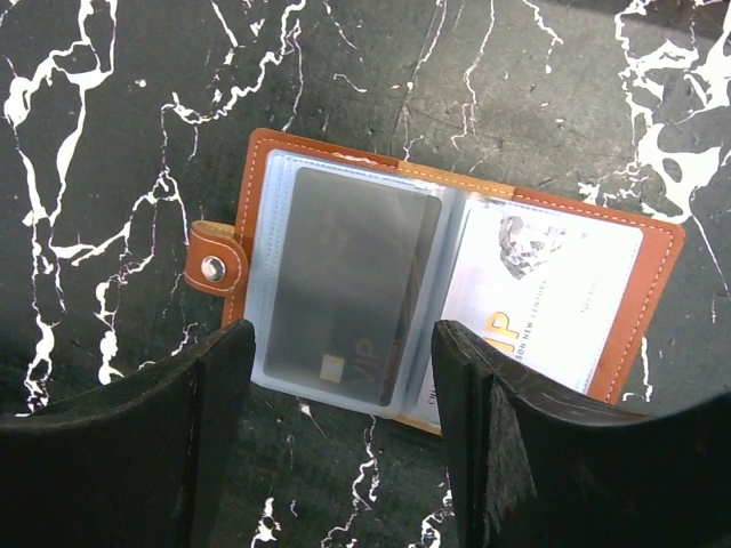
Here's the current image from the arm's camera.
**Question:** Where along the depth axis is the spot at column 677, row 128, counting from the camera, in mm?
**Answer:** Estimated at 152 millimetres.

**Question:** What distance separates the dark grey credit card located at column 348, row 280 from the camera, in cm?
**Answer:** Estimated at 17 centimetres.

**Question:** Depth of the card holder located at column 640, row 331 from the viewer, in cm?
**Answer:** The card holder located at column 640, row 331 sits about 16 centimetres away.

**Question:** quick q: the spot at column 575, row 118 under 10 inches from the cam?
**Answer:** yes

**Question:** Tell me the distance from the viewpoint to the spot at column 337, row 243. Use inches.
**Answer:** Roughly 7 inches.

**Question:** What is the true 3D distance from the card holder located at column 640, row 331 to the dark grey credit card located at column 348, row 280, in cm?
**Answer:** Roughly 11 centimetres.

